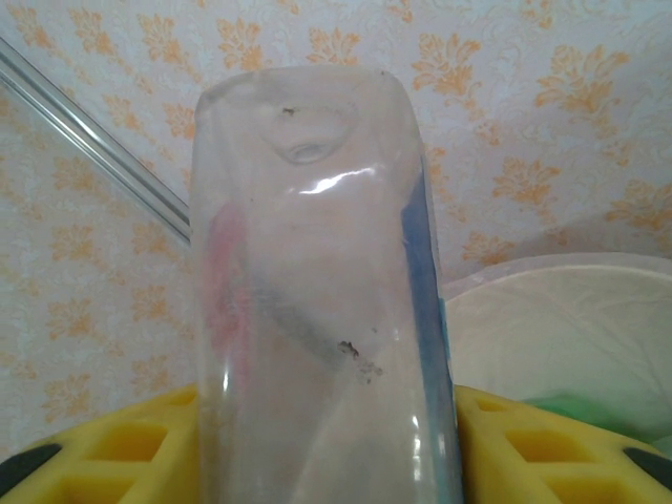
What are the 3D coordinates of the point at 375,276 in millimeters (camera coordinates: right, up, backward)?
(6, -5, -69)

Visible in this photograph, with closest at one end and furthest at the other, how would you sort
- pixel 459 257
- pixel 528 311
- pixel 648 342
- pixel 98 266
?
1. pixel 648 342
2. pixel 528 311
3. pixel 459 257
4. pixel 98 266

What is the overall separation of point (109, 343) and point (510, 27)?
1.774ft

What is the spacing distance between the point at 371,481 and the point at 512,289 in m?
0.230

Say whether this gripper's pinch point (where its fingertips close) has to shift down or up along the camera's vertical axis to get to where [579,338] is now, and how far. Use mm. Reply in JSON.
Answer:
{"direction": "down", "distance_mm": 24}

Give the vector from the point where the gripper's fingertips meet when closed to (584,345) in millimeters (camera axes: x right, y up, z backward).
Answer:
(161, -29, -176)

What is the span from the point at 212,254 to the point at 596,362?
0.290 meters

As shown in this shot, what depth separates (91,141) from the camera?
535mm

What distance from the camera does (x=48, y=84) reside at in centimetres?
50.9

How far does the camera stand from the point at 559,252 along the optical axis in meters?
0.393

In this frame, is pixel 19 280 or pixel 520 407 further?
pixel 19 280

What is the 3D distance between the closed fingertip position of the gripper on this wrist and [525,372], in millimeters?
255

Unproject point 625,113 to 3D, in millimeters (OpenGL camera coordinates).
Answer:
(201, 95, -286)

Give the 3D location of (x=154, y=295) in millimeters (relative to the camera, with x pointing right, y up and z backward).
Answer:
(-255, -65, -562)

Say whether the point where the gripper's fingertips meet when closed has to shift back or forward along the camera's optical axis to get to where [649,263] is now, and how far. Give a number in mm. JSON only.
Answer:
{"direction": "forward", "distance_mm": 109}

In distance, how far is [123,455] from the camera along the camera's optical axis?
70 millimetres

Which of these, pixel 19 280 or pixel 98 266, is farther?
pixel 98 266

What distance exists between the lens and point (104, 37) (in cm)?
42.9

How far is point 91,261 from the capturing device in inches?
20.50

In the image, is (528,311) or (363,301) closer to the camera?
(363,301)

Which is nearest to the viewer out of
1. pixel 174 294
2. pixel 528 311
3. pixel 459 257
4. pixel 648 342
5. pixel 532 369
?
pixel 648 342

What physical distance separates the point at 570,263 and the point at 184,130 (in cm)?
42.8

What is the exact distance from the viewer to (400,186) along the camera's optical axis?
0.074 metres

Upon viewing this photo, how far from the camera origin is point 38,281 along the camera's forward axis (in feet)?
1.573

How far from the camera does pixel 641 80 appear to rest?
0.269 metres

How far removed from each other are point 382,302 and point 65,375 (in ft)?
1.769

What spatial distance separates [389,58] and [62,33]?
1.234ft
